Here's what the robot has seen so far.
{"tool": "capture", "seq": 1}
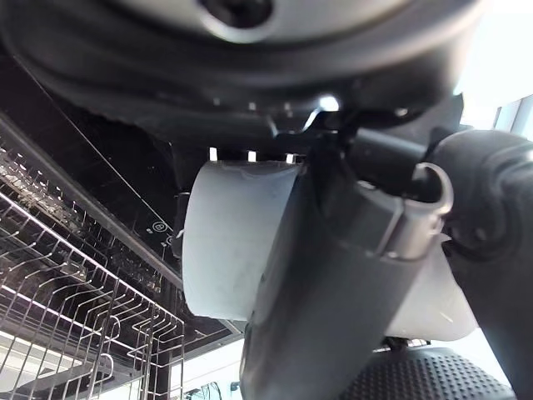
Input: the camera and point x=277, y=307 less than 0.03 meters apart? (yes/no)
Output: no
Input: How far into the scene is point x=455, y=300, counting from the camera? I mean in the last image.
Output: 0.09 meters
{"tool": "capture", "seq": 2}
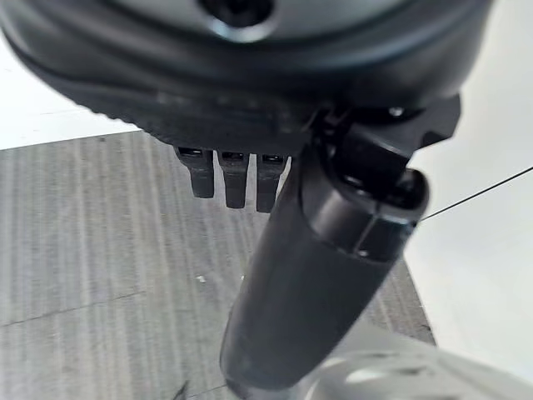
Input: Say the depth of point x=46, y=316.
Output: 0.54 meters
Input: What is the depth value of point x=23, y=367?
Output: 0.51 meters
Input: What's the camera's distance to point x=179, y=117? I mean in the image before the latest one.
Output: 0.06 meters
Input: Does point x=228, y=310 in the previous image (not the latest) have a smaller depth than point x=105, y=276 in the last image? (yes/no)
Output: yes
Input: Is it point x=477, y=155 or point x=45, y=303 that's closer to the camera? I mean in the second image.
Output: point x=477, y=155
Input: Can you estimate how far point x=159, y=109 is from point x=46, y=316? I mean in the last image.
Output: 0.72 meters
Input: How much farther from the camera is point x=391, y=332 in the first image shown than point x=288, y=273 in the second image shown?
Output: 0.03 meters
